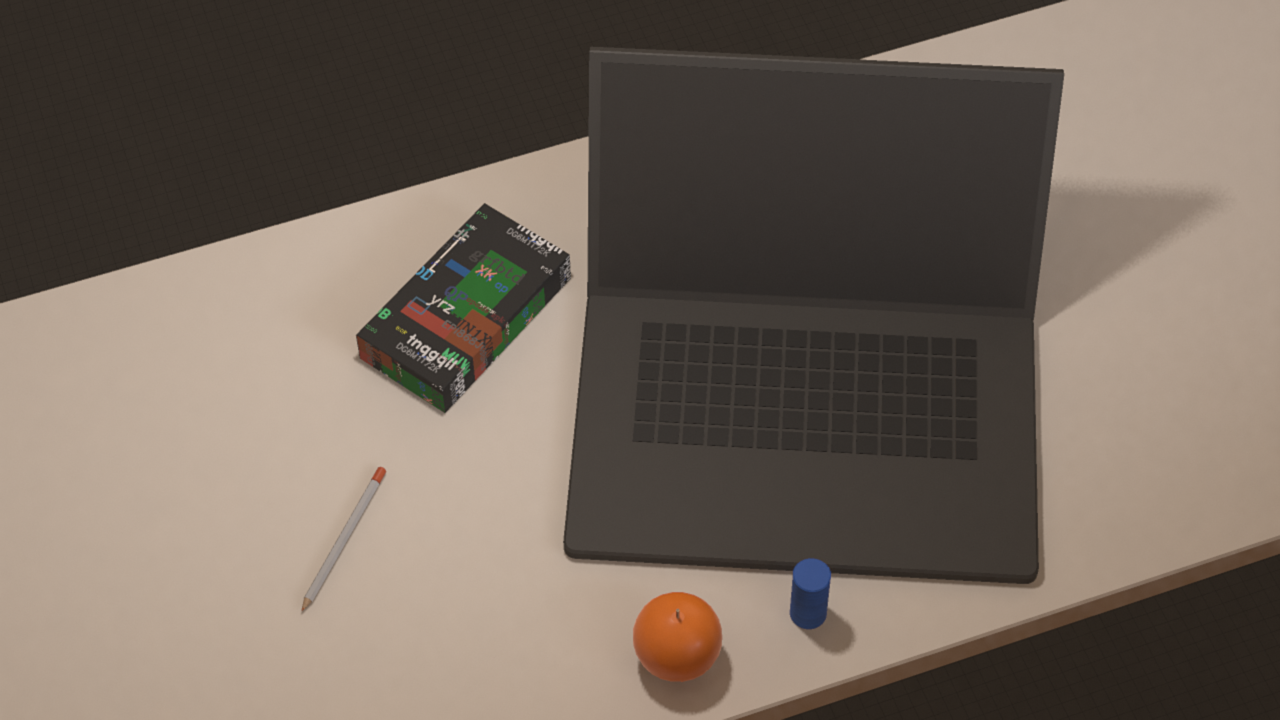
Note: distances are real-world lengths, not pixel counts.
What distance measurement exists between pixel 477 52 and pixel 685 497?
1.296 metres

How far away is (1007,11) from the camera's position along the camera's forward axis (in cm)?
316.1

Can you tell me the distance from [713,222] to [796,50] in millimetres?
1160

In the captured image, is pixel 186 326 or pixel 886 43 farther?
pixel 886 43

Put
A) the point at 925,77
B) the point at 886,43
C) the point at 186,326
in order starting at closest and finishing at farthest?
the point at 925,77
the point at 186,326
the point at 886,43

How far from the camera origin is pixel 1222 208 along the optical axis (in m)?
2.112

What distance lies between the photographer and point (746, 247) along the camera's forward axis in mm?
2018

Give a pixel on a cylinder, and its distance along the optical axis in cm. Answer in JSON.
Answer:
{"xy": [810, 593], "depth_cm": 185.1}

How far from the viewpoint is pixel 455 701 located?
73.51 inches

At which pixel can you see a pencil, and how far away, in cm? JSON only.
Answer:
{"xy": [343, 537], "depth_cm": 193.6}

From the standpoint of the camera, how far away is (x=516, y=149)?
304.6cm

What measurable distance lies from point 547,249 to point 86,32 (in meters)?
1.295

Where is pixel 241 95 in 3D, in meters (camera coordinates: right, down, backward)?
(-0.479, -0.318, -3.095)

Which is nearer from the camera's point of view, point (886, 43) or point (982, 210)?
point (982, 210)

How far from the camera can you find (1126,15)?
2.229m

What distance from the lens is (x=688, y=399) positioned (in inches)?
78.58

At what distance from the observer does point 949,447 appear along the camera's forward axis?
6.462 feet

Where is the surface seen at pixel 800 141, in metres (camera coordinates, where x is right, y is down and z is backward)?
(0.122, -0.166, -1.962)

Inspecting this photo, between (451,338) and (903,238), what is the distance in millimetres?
360
